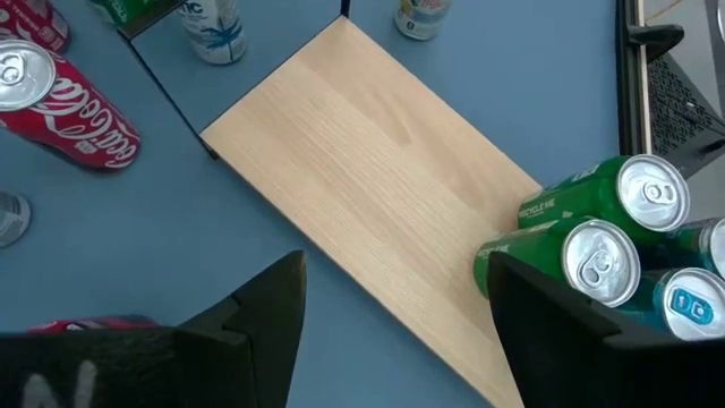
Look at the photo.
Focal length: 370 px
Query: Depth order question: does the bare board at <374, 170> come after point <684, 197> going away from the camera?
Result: yes
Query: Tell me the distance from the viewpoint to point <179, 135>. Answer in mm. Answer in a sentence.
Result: Relative to the camera, point <179, 135> sits at a depth of 371 mm.
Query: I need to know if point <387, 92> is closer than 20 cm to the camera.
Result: no
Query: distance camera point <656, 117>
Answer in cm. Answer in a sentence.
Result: The depth of point <656, 117> is 80.2 cm.
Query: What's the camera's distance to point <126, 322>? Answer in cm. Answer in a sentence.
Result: From the lens, point <126, 322> is about 28.7 cm away.
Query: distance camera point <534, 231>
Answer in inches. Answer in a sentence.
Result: Point <534, 231> has a depth from the camera of 10.3 in.
